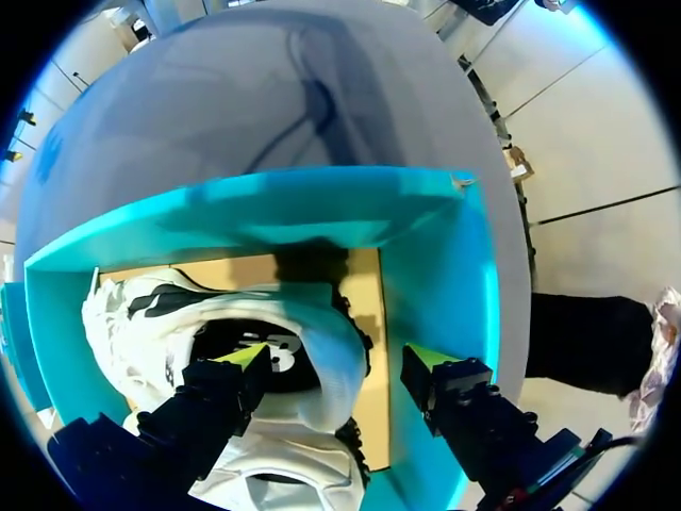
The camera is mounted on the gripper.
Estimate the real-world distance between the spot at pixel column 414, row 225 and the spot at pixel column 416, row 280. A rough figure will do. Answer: Approximately 3cm.
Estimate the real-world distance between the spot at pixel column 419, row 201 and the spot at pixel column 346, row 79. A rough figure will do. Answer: Approximately 26cm.
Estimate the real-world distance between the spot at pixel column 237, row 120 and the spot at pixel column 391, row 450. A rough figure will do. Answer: Approximately 43cm.
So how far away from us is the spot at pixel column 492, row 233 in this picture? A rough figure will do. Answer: The camera is 24cm from the spot at pixel column 492, row 233.
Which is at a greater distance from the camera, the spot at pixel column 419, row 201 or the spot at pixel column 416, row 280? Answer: Probably the spot at pixel column 416, row 280.
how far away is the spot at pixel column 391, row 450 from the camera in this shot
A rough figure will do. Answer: About 19cm.
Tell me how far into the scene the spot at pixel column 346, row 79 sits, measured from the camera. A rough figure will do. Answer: Estimated at 23cm.
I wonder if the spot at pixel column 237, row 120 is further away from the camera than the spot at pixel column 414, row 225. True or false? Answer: true
